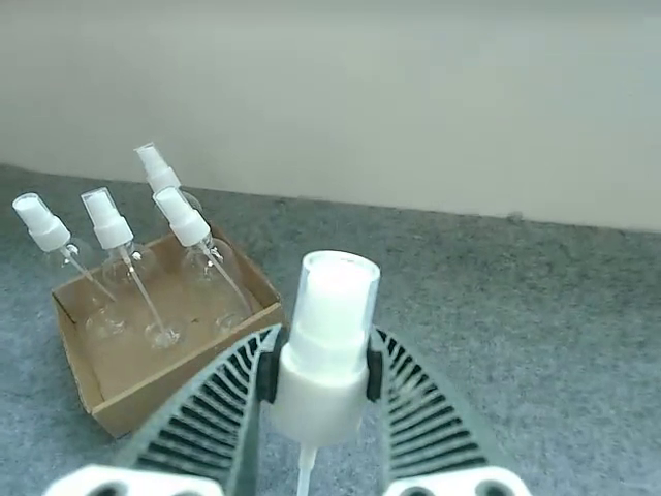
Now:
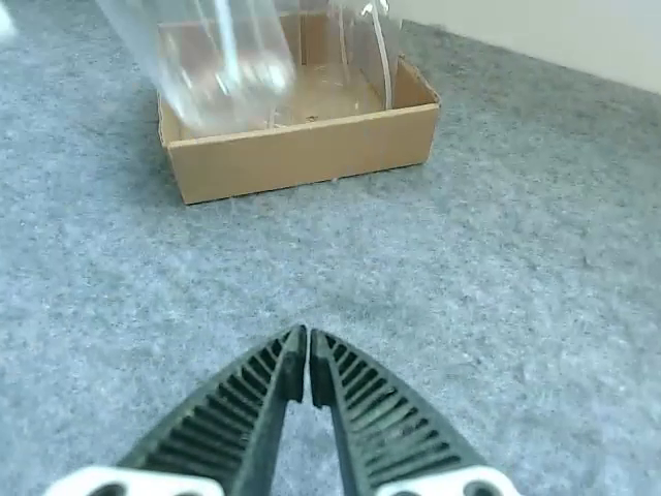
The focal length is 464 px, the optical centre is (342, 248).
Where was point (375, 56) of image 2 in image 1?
[225, 284]
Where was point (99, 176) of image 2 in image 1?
[39, 437]
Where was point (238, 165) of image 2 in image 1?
[147, 400]
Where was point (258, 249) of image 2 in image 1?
hidden
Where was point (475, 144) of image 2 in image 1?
hidden
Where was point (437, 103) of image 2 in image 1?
[279, 301]
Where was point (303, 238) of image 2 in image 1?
hidden
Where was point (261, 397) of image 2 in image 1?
on the gripper
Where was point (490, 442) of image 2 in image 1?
out of view
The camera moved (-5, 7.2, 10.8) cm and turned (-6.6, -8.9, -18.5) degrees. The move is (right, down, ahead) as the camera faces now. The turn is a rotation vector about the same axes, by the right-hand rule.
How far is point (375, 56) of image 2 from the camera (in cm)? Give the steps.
In image 1: (225, 284)
Lens distortion: small
Corrected for the turn = (225, 284) rotated by (6.6, 8.9, 18.5) degrees = (301, 204)
Disparity in y = 204 − 56 = 148 px
Pixels from centre = 204 − 248 = -44 px
Depth = (focal length × move down − pixels from centre × move ahead) / disparity = (464 × 7.2 − (-44) × 10.8) / 148 = (3340.8 − (-475.2)) / 148 = 3816 / 148 = 25.8 cm
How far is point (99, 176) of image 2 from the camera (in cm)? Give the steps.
In image 1: (39, 437)
Lens distortion: small
Corrected for the turn = (39, 437) rotated by (6.6, 8.9, 18.5) degrees = (108, 283)
Disparity in y = 283 − 176 = 107 px
Pixels from centre = 283 − 248 = 35 px
Depth = (focal length × move down − pixels from centre × move ahead) / disparity = (464 × 7.2 − 35 × 10.8) / 107 = (3340.8 − 378) / 107 = 2962.8 / 107 = 27.7 cm
